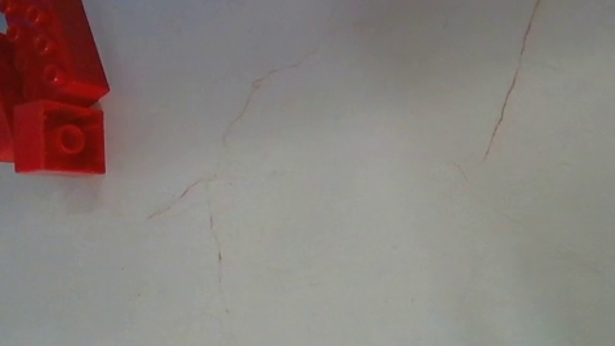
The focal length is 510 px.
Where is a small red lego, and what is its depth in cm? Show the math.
Pixel: (60, 137)
Edge pixels: (60, 103), (60, 171)
Size in the image = 171 − 103 = 68 px
Real size ≈ 3.1 cm
Depth = focal length × real size ÷ size in the image = 510 × 3.1 ÷ 68 = 23.2 cm
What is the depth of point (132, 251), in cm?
24.3
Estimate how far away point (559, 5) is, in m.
0.171
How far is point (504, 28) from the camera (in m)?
0.178
